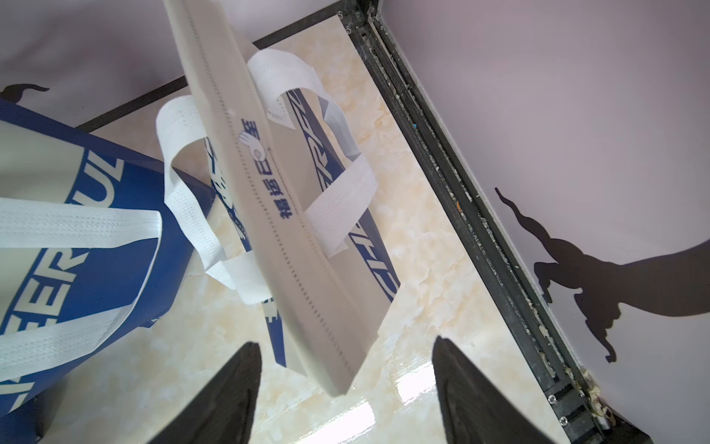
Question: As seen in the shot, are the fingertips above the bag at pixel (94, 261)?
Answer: No

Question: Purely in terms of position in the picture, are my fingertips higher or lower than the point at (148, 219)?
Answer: Lower

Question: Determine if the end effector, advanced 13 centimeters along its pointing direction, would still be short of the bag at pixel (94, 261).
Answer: No

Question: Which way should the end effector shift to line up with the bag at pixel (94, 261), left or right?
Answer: Left

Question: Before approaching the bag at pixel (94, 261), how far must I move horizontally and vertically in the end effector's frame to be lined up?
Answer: Left 20.5 centimeters, down 3.5 centimeters

